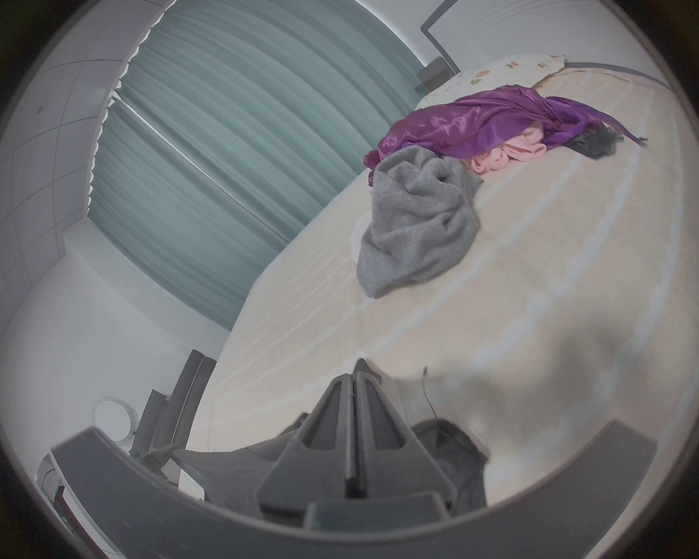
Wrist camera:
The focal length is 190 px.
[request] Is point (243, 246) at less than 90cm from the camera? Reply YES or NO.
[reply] NO
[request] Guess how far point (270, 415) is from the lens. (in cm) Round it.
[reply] 27cm
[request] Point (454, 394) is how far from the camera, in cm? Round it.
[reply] 12cm
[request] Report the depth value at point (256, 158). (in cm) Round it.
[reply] 115cm
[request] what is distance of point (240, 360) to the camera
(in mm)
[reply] 535mm
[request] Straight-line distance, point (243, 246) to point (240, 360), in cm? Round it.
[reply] 136cm
